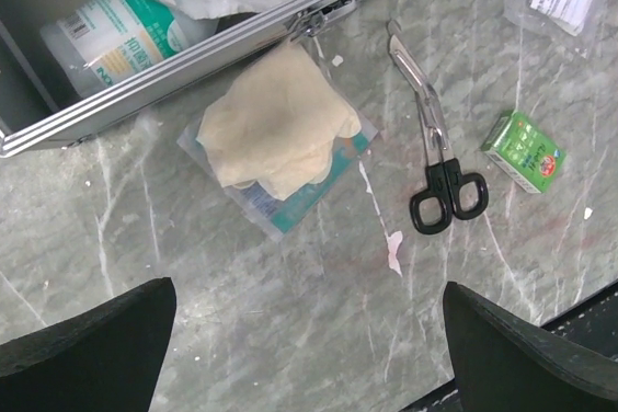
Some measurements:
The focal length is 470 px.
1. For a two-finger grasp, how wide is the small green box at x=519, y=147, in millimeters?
Roughly 37 millimeters.
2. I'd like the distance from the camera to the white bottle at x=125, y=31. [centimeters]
The camera is 21.2 centimeters from the white bottle at x=125, y=31.
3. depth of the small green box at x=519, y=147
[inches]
About 12.9 inches from the camera.
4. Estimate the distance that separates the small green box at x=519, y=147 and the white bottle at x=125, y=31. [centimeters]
Roughly 25.5 centimeters in a straight line.
